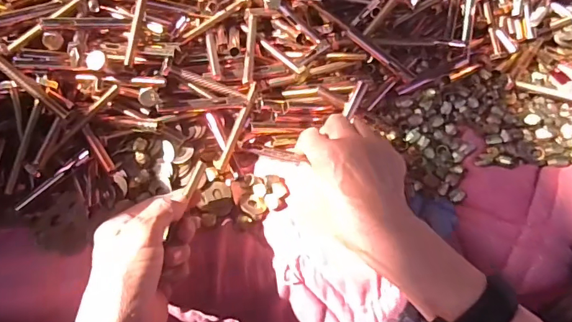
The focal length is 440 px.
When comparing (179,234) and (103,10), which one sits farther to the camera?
(103,10)

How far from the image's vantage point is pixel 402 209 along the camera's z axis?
13.83 inches

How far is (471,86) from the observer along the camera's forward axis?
1.631 feet

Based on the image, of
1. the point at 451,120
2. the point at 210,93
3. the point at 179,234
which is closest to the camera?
the point at 179,234

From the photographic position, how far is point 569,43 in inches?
22.50

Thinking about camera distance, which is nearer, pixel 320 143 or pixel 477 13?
pixel 320 143

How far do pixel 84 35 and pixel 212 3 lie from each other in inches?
5.52

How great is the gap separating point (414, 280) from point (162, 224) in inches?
7.06

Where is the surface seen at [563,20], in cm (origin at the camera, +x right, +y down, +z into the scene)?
(32.8, -17.0, 56.2)

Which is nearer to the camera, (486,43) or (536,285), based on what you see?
(536,285)

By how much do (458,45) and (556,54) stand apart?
0.505 feet

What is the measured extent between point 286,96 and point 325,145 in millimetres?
118

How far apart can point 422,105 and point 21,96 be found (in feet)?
1.275

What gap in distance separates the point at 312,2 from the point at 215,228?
10.44 inches

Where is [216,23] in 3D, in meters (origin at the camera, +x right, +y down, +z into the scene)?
(-0.077, -0.148, 0.462)

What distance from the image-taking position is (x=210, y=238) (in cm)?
39.6

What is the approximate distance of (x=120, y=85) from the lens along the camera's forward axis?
387 mm

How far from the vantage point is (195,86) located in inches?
16.88

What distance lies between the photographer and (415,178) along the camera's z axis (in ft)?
1.497

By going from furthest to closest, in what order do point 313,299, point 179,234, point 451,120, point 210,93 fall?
1. point 451,120
2. point 210,93
3. point 313,299
4. point 179,234

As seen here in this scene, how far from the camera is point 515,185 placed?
0.448 m

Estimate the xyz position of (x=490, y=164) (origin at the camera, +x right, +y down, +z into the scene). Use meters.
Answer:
(0.196, 0.002, 0.461)

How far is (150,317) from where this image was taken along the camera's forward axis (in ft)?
0.978
